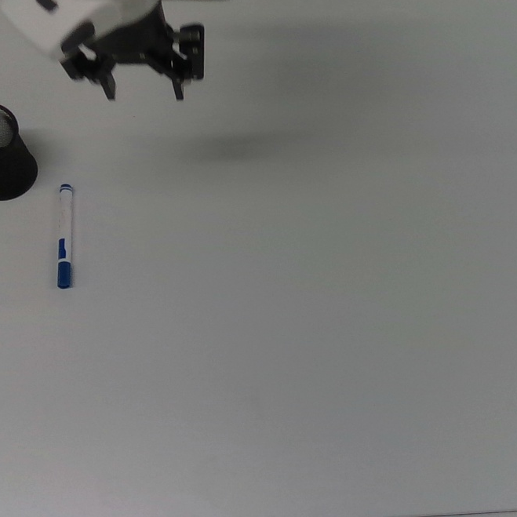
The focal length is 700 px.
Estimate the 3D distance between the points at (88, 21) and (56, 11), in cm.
2.4
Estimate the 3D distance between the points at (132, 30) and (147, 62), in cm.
7.1
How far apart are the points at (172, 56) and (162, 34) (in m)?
0.05
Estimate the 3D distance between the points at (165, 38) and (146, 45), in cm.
3.1
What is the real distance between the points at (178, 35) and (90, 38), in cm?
8.3
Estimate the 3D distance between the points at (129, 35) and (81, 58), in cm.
12.2
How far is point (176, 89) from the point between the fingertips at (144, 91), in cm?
4.5
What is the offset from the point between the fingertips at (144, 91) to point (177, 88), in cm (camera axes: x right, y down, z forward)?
3.9, 0.2, -2.7
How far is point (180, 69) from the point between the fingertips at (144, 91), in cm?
6.7
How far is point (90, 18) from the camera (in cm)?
53.5
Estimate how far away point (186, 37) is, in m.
0.65
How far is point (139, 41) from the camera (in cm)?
60.2
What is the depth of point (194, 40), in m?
0.64
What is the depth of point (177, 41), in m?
0.65
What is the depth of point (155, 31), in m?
0.61
